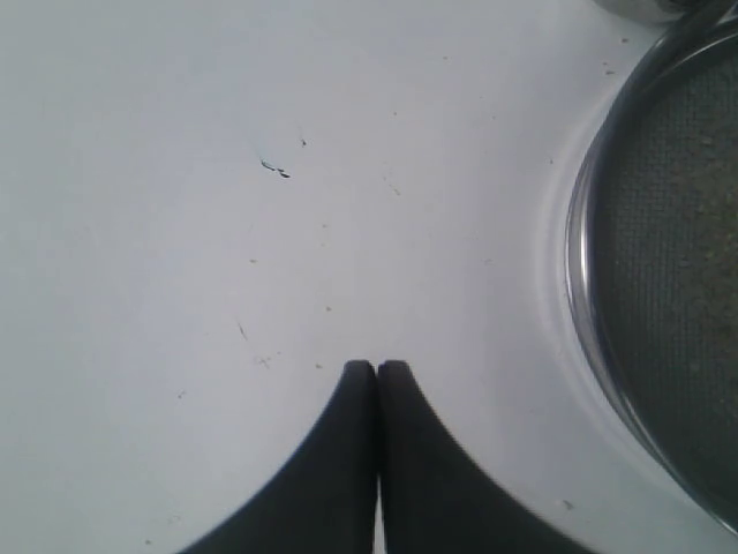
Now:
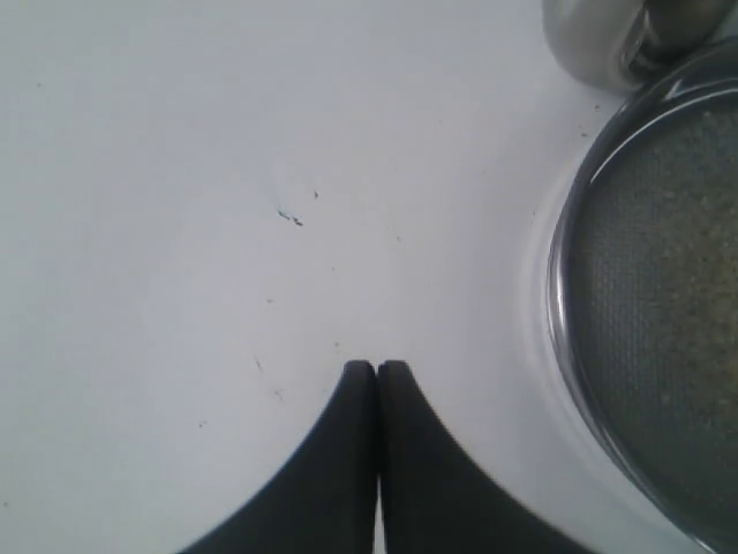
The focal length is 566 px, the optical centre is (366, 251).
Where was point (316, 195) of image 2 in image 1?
[303, 143]
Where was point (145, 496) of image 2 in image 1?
[120, 475]
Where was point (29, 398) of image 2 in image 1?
out of view
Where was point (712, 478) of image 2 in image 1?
out of view
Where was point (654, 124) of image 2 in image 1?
[691, 58]
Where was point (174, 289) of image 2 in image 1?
[147, 247]
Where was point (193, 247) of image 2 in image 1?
[167, 201]
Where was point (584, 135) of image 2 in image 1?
[609, 73]
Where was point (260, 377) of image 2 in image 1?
[244, 346]
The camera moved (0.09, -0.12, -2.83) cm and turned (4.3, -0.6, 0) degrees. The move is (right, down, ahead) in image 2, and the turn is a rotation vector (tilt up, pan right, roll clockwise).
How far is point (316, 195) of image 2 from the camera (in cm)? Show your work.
Match in image 1: (303, 143)
Lens distortion: small
Corrected for the turn = (303, 143) rotated by (-4.3, 0.6, 0) degrees = (310, 187)
Shift in y = 187 − 195 = -8 px, too small to triangulate
Estimated depth ≈ 27.5 cm
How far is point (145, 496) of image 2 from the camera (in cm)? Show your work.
Match in image 1: (120, 475)
Lens distortion: small
Corrected for the turn = (120, 475) rotated by (-4.3, 0.6, 0) degrees = (119, 525)
Shift in y = 525 − 496 = 29 px
Pixels from centre = 525 − 251 = 274 px
Depth = (focal length × move down − pixels from centre × move ahead) ÷ shift = (566 × (-0.12) − 274 × (-2.83)) ÷ 29 = (-67.92 − (-775.42)) ÷ 29 = 707.5 ÷ 29 = 24.4 cm
